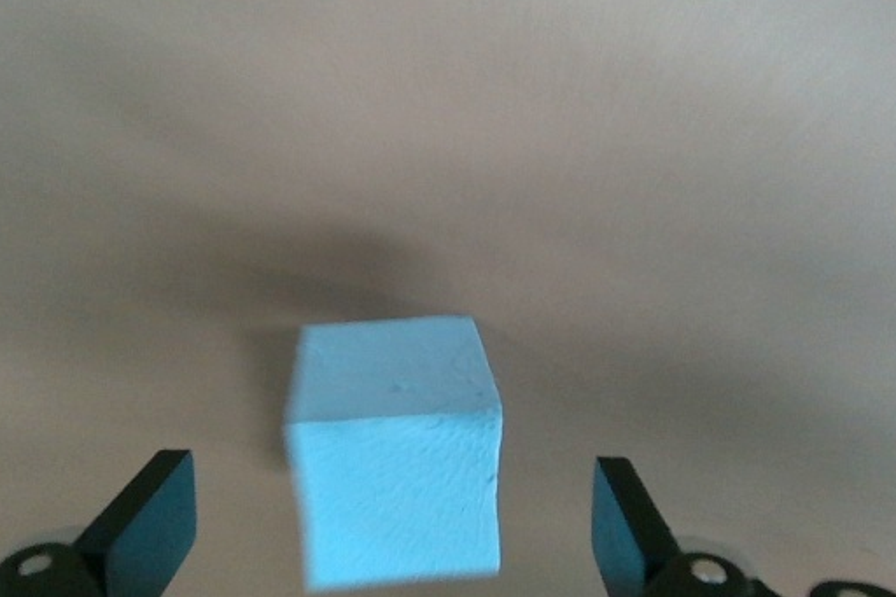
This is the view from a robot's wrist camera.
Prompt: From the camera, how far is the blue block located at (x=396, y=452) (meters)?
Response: 0.154 meters

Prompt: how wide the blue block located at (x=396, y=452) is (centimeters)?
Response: 4.8 centimeters

